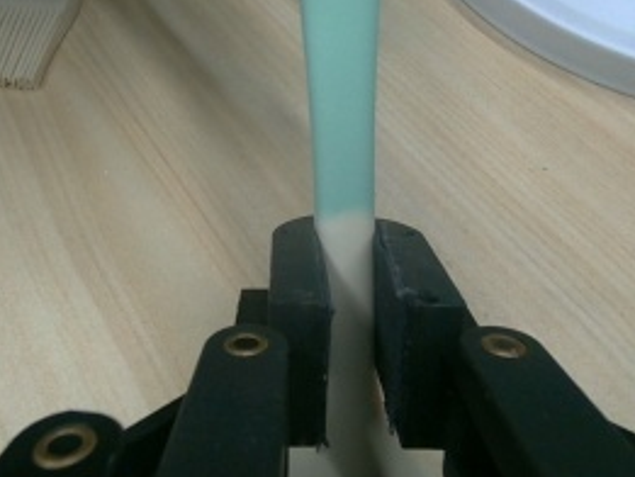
[request] depth from camera for the mint-handled utensil at [339, 71]
A. 1.9 cm
B. 17.2 cm
C. 8.3 cm
D. 4.0 cm
[reply] C. 8.3 cm
[request] Is it point [220, 13] or point [159, 315] that's farther from the camera?
A. point [159, 315]
B. point [220, 13]
[reply] B. point [220, 13]
[request] What is the depth value of point [512, 200]?
A. 28.9 cm
B. 58.1 cm
C. 14.4 cm
[reply] C. 14.4 cm
